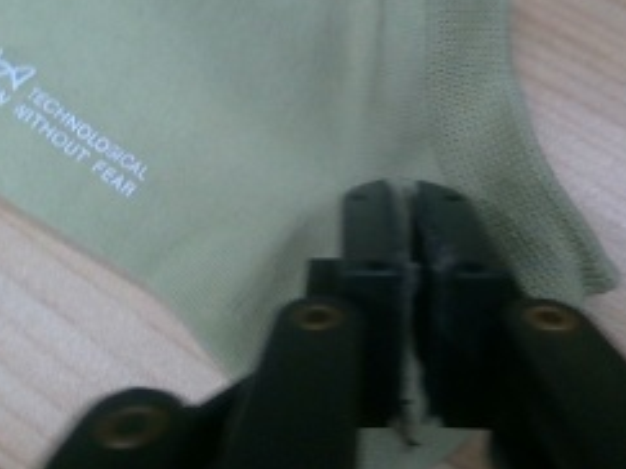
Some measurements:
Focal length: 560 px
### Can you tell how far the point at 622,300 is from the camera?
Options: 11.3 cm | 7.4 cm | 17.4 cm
11.3 cm

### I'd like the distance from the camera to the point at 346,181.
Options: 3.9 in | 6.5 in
3.9 in

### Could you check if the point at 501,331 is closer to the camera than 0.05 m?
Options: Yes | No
No

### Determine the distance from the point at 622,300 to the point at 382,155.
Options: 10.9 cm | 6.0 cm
6.0 cm

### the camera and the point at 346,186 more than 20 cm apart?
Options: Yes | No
No

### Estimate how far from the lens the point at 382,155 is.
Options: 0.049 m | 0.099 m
0.099 m

